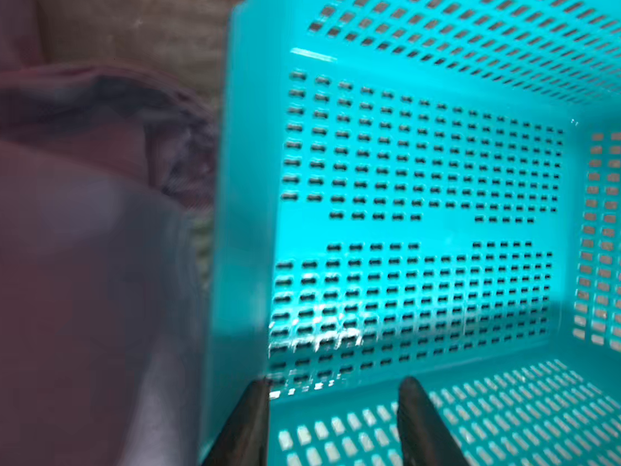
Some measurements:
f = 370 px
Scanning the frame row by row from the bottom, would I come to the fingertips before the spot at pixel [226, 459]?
No.
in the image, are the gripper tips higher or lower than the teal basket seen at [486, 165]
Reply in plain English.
In the image, the gripper tips appear lower than the teal basket seen at [486, 165].
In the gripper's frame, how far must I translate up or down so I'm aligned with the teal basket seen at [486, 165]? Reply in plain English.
It's 2.6 cm down in the gripper's frame.
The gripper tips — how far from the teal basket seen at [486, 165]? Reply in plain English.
22.9 cm away.
